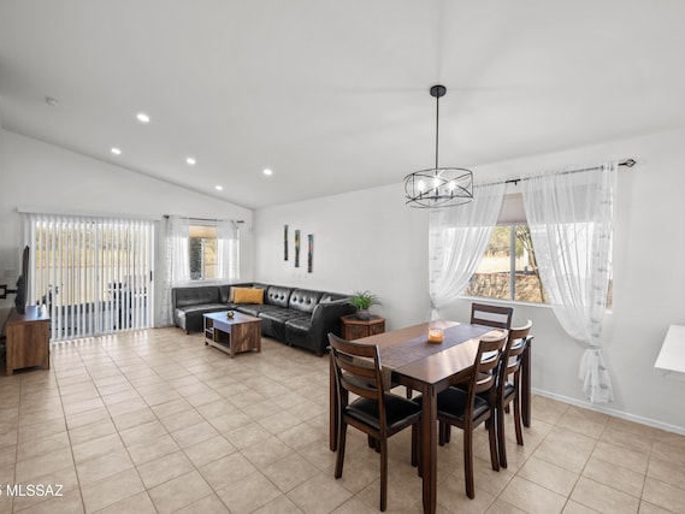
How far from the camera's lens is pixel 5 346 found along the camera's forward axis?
4.49 meters

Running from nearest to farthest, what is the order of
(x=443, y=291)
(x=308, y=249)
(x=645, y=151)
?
(x=645, y=151), (x=443, y=291), (x=308, y=249)

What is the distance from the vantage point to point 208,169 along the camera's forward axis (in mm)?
5585

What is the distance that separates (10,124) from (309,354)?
5.38 m

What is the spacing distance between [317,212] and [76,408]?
4344 millimetres

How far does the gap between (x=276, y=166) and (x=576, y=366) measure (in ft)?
14.5

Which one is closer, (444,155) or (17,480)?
(17,480)

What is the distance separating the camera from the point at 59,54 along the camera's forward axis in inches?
117

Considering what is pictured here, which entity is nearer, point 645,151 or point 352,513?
point 352,513

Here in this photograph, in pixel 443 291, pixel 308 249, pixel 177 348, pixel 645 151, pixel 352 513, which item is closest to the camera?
pixel 352 513

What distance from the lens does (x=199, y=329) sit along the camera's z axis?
6.21 metres

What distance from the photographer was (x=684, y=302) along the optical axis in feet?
9.21

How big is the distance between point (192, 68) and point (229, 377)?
3231 millimetres

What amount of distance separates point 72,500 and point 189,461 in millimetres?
650

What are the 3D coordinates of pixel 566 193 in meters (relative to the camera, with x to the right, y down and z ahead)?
(2.21, -0.63, 3.36)

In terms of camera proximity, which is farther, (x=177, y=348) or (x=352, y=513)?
(x=177, y=348)

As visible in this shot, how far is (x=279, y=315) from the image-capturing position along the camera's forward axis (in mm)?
5701

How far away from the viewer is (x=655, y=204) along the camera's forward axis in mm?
2935

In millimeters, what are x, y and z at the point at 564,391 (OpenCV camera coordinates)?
(2252, 1370, 3469)

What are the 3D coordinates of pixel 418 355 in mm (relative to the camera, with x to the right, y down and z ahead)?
(545, 708, 2452)

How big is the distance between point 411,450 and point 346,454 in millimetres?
484

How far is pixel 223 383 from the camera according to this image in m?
3.85

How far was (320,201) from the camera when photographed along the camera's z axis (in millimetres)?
6254
